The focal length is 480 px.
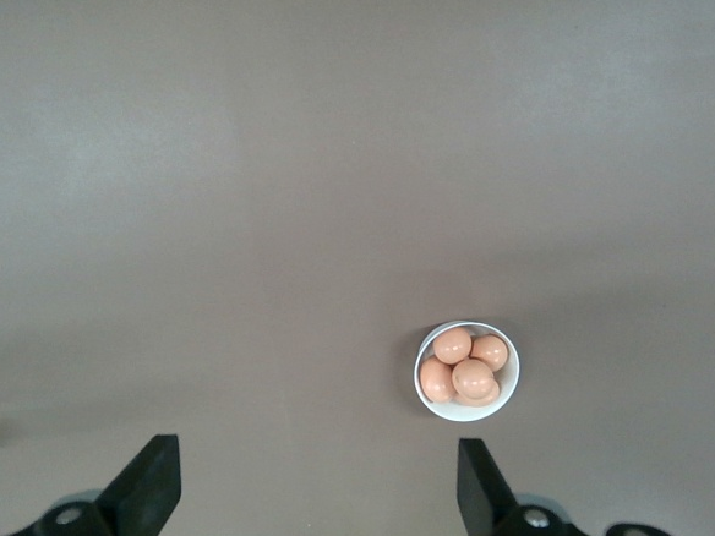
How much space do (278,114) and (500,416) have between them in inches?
17.39

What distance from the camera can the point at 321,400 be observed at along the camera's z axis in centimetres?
57.2

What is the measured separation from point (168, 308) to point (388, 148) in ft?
1.023

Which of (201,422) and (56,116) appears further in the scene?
(201,422)

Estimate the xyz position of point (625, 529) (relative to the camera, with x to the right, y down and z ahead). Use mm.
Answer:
(57, 56, 99)

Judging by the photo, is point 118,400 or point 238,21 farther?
point 118,400

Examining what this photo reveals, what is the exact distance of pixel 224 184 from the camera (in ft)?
1.721

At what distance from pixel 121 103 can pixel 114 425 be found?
377 millimetres

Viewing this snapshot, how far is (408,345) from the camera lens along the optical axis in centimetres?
56.3

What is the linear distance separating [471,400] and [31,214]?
0.529 meters

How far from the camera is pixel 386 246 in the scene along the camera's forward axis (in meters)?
0.542

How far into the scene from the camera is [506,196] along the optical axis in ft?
1.761

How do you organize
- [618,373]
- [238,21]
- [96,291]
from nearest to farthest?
[238,21], [96,291], [618,373]

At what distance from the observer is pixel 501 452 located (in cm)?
58.9

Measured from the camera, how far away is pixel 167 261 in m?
0.537

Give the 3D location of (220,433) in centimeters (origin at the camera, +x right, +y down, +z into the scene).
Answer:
(-16.8, 20.4, 57.5)

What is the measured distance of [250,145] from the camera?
1.700 feet

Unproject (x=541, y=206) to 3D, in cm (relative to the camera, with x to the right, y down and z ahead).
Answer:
(20.9, -7.0, 54.0)

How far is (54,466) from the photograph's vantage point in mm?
576

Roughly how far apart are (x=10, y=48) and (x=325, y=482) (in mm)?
604

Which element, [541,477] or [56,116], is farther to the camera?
[541,477]

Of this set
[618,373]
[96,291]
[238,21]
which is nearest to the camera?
[238,21]

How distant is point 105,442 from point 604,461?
24.57 inches
